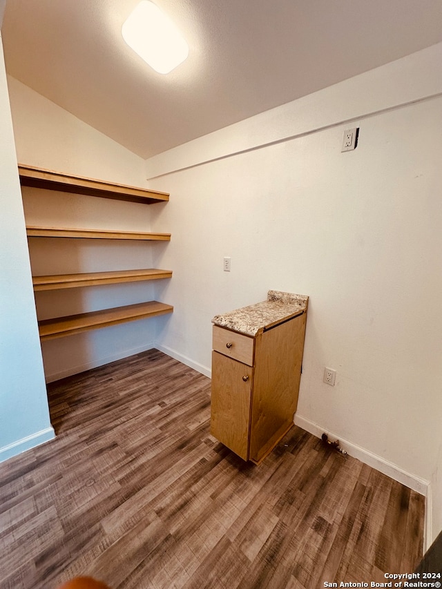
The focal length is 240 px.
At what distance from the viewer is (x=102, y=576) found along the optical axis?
3.10 ft

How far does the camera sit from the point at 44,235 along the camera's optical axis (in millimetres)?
1731

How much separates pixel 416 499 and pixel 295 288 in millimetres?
1293

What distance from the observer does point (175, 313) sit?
2.68 meters

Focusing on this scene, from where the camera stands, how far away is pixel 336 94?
130 centimetres

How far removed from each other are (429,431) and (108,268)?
2773 mm

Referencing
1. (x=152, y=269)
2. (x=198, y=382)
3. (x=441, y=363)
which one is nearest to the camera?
(x=441, y=363)

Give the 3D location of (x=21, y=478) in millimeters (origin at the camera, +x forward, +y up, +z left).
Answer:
(1344, -1032, 1123)

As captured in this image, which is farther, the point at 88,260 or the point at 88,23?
the point at 88,260

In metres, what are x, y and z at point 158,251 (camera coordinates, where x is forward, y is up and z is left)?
(2.76, 0.49, 0.72)

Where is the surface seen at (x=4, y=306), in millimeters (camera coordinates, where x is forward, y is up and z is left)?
(1336, -66, 1209)

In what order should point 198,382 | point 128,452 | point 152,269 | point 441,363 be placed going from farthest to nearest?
1. point 152,269
2. point 198,382
3. point 128,452
4. point 441,363

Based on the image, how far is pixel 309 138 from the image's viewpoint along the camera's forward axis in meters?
1.45

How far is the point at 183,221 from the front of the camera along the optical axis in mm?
2359

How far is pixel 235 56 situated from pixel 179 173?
1.10m

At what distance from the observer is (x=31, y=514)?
1.16 metres

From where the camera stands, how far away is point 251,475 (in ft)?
4.50

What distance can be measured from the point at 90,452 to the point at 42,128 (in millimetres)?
2457

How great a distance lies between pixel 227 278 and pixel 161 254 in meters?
1.03

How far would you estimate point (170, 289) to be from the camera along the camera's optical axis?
268 centimetres

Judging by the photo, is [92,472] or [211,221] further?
[211,221]

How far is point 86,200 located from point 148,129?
0.87 meters
